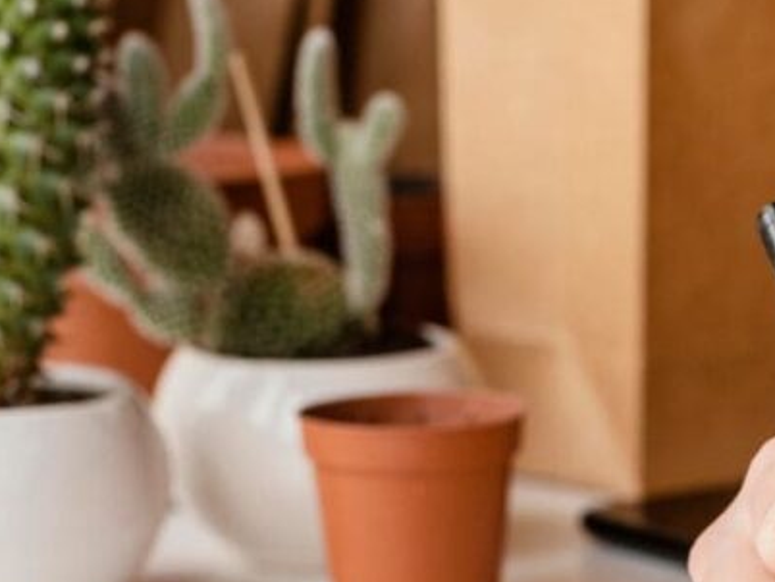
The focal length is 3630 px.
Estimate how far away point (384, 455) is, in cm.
94.1
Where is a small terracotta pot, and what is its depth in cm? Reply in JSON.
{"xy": [413, 505], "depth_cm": 94.7}
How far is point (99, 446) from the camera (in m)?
0.96
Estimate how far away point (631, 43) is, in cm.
109.5
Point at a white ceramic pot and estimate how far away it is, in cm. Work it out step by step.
Pixel: (268, 436)
Endpoints: (186, 488), (454, 338)
Size in pixels = √((454 - 186)² + (488 - 338)²) = 307 px
Physical size ≈ 8.7 cm
Depth = focal length × physical size / size in pixels = 3630 × 8.7 / 307 = 102.9 cm
